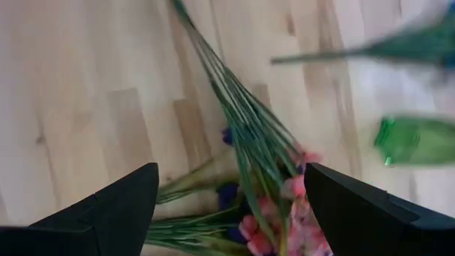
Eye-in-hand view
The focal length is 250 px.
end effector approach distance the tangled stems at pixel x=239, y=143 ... 5.2 inches.
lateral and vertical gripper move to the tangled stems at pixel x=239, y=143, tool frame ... Right by 0.6 inches and down by 1.6 inches.
